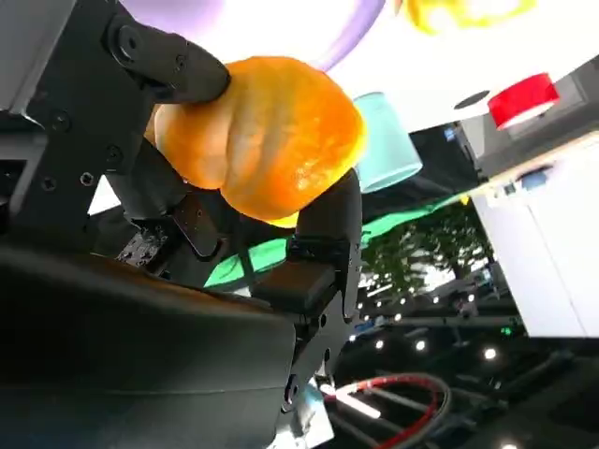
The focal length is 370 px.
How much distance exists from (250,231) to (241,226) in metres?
0.022

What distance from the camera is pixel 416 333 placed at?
5.681m

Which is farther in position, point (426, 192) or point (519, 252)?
point (519, 252)

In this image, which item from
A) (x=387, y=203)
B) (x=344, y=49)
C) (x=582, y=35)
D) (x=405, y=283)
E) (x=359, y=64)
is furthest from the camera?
(x=405, y=283)

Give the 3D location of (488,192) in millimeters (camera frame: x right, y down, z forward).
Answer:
(1172, -223, 2272)

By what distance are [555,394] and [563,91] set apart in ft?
9.245

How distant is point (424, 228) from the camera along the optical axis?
4.430 m

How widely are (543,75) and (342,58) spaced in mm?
471

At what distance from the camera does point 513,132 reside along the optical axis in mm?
1892

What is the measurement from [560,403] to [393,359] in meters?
2.755

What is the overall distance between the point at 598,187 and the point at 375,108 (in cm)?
203.9

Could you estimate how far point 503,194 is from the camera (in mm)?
2202

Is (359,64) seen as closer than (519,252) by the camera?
Yes

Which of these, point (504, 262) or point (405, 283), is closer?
point (504, 262)

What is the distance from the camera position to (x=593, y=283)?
2.052 meters

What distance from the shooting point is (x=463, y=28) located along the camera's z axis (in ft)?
0.836

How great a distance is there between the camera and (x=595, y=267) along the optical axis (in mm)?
2007

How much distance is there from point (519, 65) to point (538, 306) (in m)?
2.438

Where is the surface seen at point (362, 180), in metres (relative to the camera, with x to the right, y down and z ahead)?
(0.071, -0.054, 0.417)

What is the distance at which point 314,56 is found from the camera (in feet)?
0.883

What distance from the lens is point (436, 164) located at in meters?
1.005

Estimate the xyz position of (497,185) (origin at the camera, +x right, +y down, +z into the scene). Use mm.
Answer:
(1156, -248, 2133)

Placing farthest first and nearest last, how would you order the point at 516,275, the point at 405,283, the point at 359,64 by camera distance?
the point at 405,283
the point at 516,275
the point at 359,64
